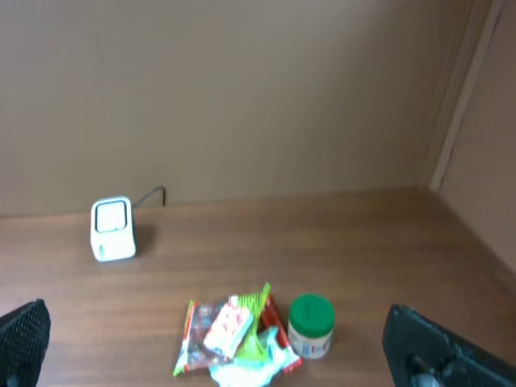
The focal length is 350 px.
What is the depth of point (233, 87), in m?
0.747
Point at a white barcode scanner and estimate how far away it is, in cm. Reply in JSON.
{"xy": [113, 235], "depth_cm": 74.7}
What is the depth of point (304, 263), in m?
0.718
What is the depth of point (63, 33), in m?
0.675
